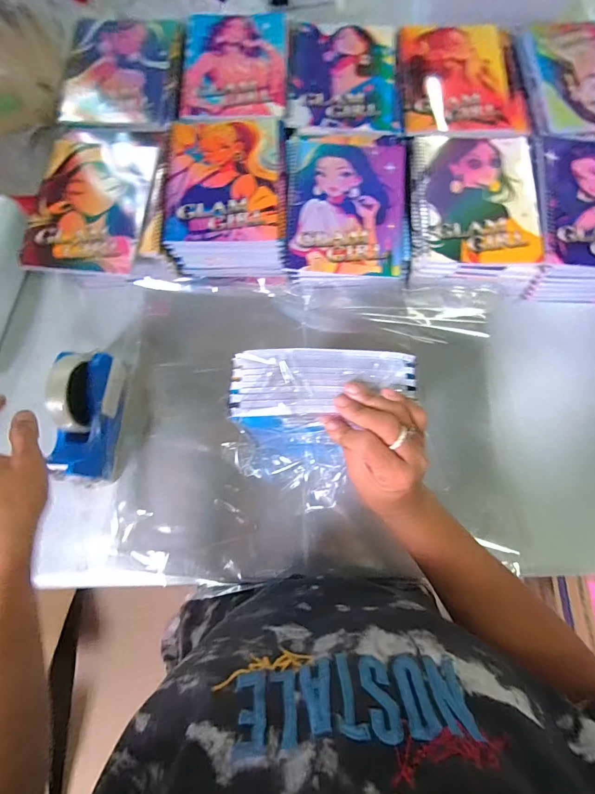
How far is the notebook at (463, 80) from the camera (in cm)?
53.2
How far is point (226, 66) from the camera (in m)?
0.55
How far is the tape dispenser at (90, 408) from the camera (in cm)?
45.4
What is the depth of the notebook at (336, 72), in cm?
54.1
